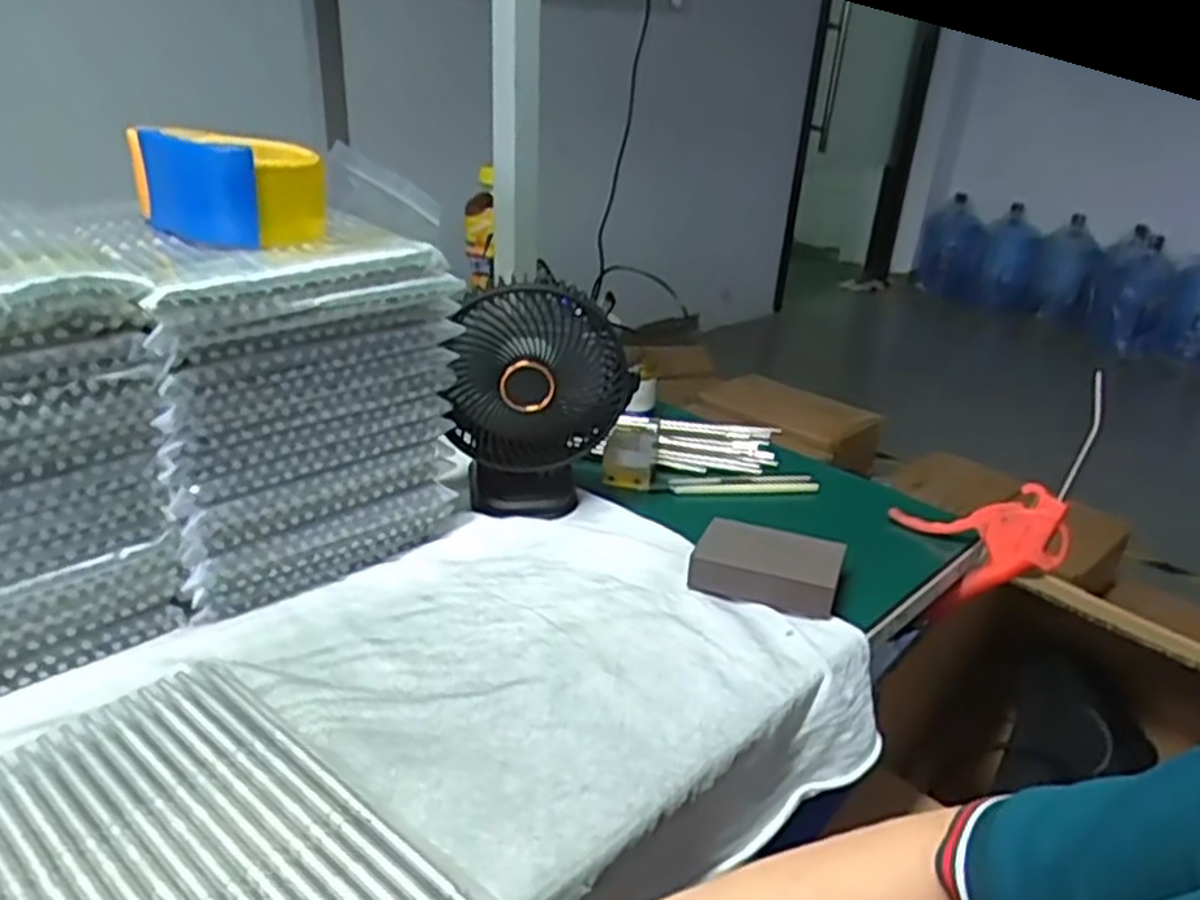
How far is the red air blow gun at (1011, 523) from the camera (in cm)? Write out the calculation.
Edges: (888, 518), (1103, 372)
Physical span ≈ 18.8 cm
Span in the image = sqrt((1103 - 888)^2 + (518 - 372)^2) = 260 px
Focal length ≈ 860 px
Distance = focal length * physical span / span in the image = 860 * 18.8 / 260 = 62.2 cm
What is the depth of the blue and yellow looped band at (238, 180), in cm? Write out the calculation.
Edges: (134, 183), (326, 199)
Physical span ≈ 12.9 cm
Span in the image = sqrt((326 - 134)^2 + (199 - 183)^2) = 193 px
Distance = focal length * physical span / span in the image = 860 * 12.9 / 193 = 57.5 cm
